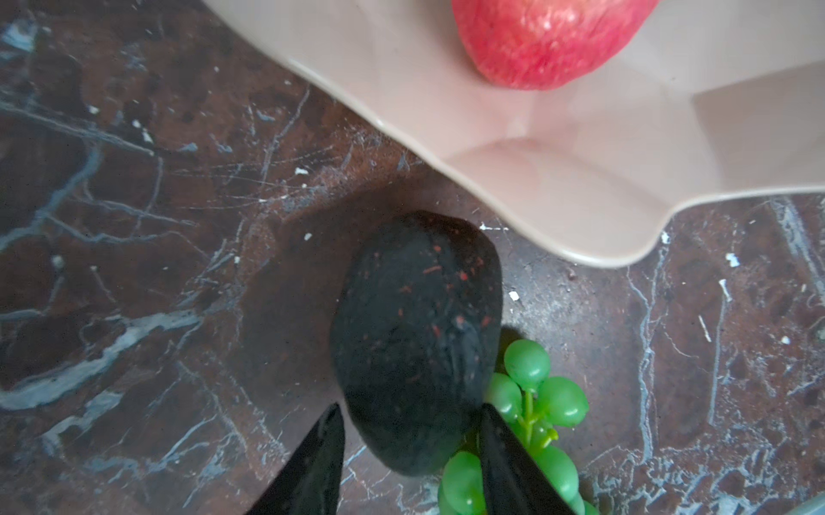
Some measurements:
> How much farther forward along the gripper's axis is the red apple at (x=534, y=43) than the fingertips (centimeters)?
3 cm
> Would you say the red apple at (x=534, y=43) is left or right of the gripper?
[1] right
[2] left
[1]
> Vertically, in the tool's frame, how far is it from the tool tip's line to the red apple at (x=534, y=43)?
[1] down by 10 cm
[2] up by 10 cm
[2]
